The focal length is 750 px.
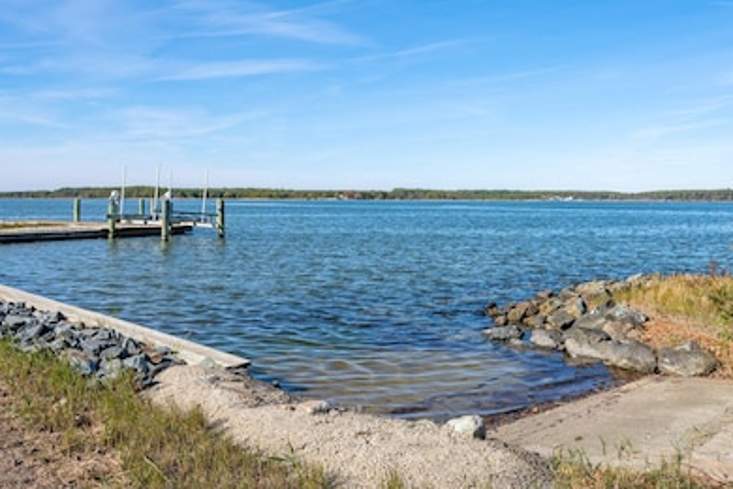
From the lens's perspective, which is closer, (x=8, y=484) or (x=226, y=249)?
(x=8, y=484)

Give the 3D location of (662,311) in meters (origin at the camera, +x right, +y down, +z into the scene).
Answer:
(6.25, 1.41, 15.57)

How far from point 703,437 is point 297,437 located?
359 cm

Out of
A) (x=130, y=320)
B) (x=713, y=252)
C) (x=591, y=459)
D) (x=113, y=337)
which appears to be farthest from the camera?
(x=713, y=252)

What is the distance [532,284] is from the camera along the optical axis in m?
23.2

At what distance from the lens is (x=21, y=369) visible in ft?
25.6

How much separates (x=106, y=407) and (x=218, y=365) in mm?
2713

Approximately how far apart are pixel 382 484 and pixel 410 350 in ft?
26.5

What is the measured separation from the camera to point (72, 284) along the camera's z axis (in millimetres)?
21329

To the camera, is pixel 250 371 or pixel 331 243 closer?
pixel 250 371

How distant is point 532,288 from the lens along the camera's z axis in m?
22.3

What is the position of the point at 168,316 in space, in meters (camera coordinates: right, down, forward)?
(-4.19, 1.51, 16.29)

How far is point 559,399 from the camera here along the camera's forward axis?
9.98 metres

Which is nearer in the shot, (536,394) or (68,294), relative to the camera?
(536,394)

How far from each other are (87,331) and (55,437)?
463 cm

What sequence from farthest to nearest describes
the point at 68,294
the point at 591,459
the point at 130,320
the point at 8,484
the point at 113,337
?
the point at 68,294, the point at 130,320, the point at 113,337, the point at 591,459, the point at 8,484

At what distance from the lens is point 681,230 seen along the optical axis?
59.4 metres

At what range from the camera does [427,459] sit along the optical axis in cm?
569

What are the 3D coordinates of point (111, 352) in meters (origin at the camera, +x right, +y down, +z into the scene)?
(-2.98, 1.26, 9.09)

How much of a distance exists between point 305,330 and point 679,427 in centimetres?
878

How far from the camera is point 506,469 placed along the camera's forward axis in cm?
553

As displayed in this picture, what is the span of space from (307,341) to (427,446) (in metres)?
7.88

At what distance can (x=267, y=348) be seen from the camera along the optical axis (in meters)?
13.1
